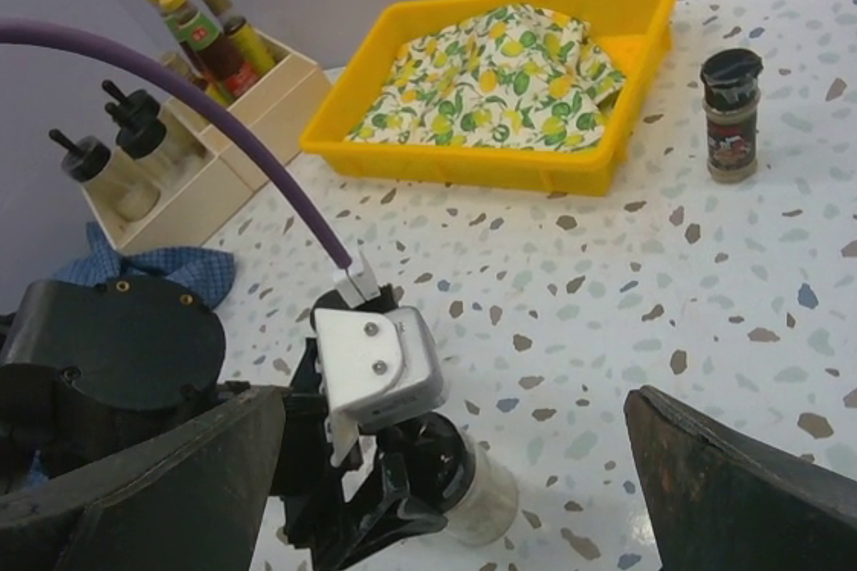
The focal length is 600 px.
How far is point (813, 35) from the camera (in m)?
0.552
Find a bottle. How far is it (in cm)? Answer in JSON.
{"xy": [236, 25], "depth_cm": 79.2}
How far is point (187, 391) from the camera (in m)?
0.207
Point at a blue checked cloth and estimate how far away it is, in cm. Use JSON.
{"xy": [202, 269], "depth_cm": 67.6}
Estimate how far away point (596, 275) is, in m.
0.516
